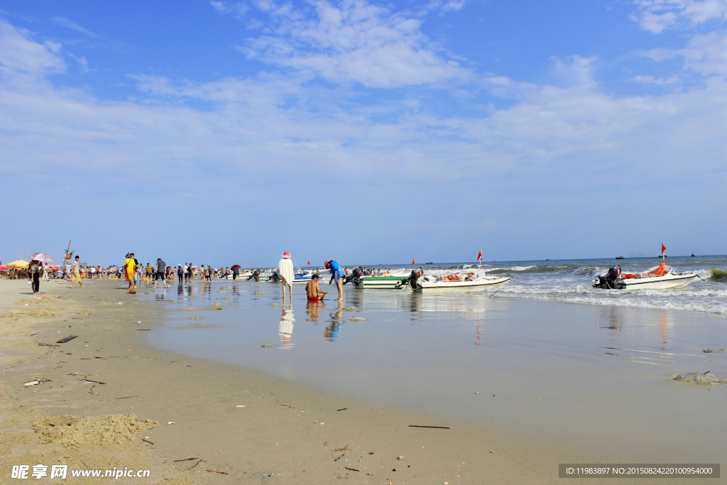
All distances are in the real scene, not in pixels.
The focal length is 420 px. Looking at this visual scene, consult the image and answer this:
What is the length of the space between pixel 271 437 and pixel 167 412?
110cm

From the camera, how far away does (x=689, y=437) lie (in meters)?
3.20

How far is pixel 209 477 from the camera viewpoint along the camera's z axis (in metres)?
2.45

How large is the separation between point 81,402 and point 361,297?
15367mm

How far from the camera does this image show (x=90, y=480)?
2.39 m

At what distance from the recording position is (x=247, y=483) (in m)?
2.42

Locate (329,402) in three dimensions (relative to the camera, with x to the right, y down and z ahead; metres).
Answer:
(-0.32, 1.52, 3.94)

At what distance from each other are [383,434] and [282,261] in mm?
11507

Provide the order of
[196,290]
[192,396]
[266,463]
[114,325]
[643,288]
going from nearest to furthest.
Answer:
[266,463]
[192,396]
[114,325]
[643,288]
[196,290]

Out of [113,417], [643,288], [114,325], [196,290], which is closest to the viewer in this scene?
[113,417]

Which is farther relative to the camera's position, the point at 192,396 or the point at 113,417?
the point at 192,396

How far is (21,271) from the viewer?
4447 cm

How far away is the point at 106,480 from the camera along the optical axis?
239 cm

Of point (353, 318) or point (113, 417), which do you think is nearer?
point (113, 417)

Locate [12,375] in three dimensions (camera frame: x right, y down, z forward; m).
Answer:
(-3.90, 1.47, 4.62)

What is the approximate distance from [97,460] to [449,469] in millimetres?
2211

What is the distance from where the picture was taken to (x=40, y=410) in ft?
11.4

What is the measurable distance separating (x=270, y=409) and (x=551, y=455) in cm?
229

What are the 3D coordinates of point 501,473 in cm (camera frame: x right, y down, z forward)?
(87, 146, 262)

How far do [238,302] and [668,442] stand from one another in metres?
14.3

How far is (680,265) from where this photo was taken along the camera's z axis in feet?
174

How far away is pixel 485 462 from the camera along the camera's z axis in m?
2.77

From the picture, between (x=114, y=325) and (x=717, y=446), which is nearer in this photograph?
(x=717, y=446)
